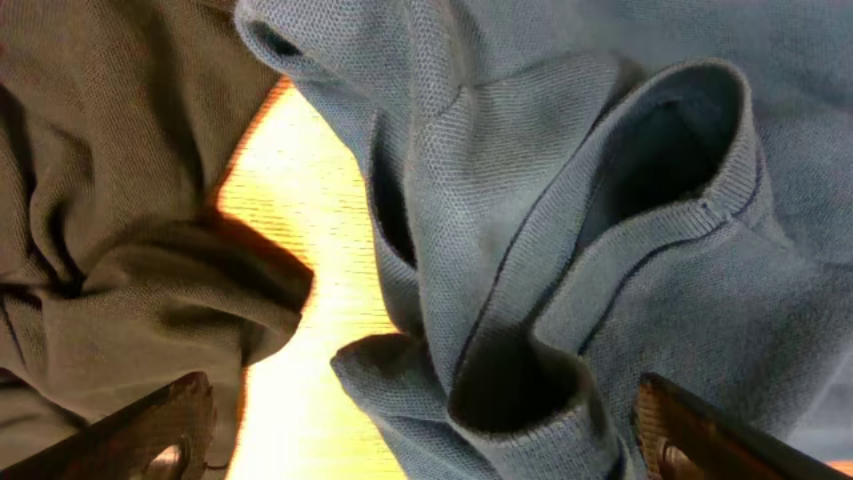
How much left-right adjustment before the fingers are lined up with the brownish cloth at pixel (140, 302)? [centimetres] Roughly is fine. Answer: 9 left
How far in front of the end effector tip, along its axis, is the brownish cloth? [centimetres] Roughly is fine. Answer: 5
